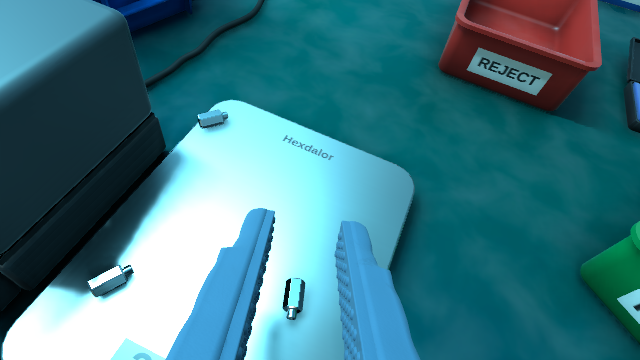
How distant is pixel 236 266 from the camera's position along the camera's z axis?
0.379ft

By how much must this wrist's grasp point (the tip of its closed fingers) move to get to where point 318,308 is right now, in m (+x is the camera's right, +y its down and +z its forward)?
(0.005, 0.051, 0.054)

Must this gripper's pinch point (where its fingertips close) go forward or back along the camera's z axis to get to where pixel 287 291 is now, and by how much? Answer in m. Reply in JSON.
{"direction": "forward", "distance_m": 0.049}

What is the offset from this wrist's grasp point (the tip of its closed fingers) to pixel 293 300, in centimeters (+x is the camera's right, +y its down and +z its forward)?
(-0.8, 4.3, 4.5)

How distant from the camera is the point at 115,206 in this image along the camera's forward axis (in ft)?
0.855

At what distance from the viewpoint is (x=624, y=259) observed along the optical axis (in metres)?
0.243

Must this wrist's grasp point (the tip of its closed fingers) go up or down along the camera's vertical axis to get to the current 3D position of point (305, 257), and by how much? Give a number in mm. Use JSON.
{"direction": "down", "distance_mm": 25}

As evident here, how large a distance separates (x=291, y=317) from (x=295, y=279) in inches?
0.81

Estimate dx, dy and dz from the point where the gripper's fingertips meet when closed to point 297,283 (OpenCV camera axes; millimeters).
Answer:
(-7, 36, 51)

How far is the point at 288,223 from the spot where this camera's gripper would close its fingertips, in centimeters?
8.5

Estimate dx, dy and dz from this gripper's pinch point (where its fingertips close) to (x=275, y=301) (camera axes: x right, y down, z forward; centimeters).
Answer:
(-1.9, 4.6, 5.3)

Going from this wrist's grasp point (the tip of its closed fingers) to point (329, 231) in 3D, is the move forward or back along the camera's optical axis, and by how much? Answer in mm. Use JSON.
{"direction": "forward", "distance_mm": 85}

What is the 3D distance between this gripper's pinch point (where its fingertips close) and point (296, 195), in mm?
99

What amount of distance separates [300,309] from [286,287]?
0.049 feet

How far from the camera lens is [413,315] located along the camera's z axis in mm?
245

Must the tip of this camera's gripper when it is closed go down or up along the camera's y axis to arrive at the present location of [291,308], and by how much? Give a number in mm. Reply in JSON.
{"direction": "down", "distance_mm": 47}

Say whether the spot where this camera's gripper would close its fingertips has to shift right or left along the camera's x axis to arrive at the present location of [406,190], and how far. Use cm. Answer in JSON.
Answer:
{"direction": "right", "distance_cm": 6.9}

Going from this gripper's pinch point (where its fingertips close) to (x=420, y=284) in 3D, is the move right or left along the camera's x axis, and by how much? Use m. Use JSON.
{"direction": "right", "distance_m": 0.073}

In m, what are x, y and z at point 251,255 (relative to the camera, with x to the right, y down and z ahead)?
(-0.022, 0.024, 0.123)
